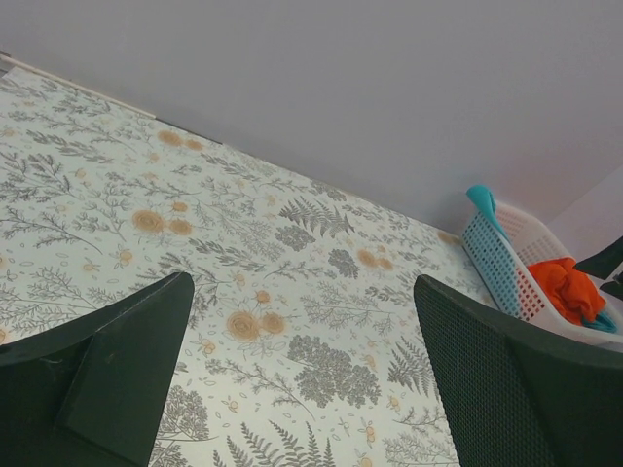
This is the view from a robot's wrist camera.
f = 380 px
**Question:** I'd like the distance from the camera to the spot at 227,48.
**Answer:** 610 millimeters

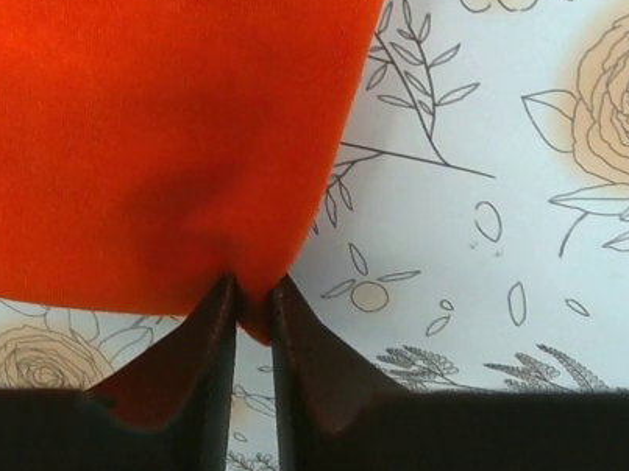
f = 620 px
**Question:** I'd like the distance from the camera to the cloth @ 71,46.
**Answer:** 119 millimeters

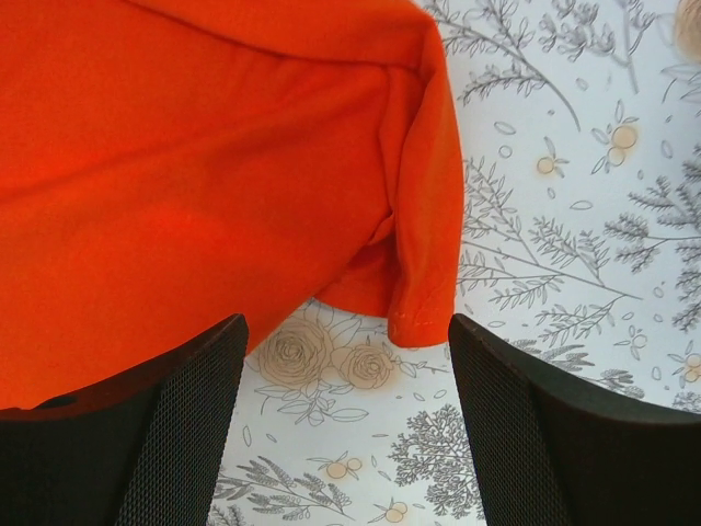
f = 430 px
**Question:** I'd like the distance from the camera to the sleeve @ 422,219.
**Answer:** 191 millimeters

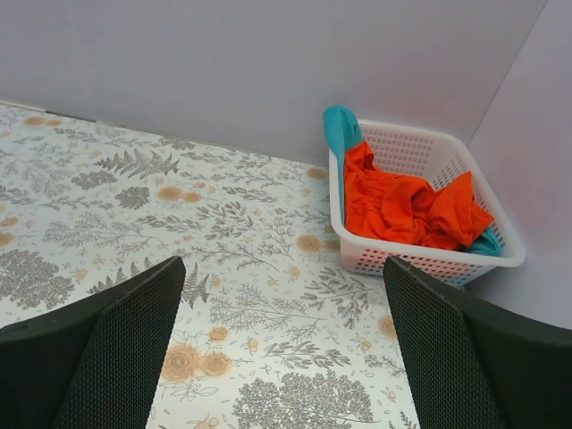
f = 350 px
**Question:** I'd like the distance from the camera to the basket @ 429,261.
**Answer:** 457 millimeters

